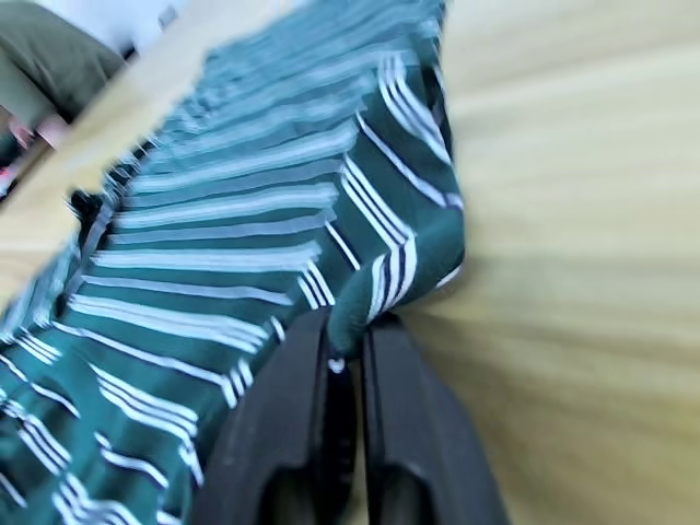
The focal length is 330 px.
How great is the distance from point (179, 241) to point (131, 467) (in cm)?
11.8

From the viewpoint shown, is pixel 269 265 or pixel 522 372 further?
pixel 269 265

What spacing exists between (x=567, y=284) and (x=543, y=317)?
1.1cm

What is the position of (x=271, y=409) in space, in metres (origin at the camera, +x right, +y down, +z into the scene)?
(-0.016, 0.025, 0.066)

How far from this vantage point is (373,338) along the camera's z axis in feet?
0.261

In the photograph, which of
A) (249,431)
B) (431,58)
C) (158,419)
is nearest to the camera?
(249,431)

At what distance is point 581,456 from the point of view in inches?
2.81

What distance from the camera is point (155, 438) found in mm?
118

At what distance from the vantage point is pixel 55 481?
0.142 metres

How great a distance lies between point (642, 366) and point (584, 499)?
0.031 m

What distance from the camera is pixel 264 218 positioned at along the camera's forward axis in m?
0.152

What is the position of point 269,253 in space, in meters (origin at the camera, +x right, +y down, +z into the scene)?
(-0.034, -0.012, 0.137)

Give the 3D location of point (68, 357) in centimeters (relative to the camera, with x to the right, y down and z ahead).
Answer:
(-15.0, 4.0, 17.6)

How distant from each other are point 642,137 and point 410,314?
8.5 centimetres

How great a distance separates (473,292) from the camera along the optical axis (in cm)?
10.0

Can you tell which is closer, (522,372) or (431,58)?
(522,372)

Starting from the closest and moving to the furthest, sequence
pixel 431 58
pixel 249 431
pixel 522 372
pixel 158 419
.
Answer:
pixel 249 431 → pixel 522 372 → pixel 158 419 → pixel 431 58

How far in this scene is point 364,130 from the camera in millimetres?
135

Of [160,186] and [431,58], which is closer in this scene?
[431,58]

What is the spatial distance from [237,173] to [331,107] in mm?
65

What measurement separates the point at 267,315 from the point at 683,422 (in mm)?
112

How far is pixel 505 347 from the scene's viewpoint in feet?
0.292

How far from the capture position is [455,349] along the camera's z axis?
9.4 centimetres
